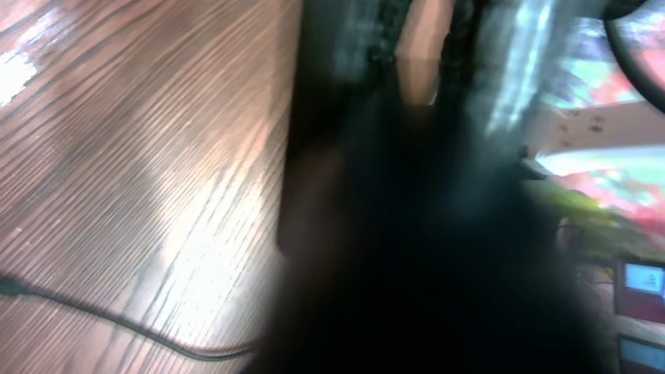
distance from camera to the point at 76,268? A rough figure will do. 23cm or so.
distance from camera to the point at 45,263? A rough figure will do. 22cm or so.
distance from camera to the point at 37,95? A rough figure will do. 21cm or so.
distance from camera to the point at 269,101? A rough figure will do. 32cm or so.
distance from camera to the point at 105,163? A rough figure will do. 24cm or so.
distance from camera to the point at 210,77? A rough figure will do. 28cm or so.
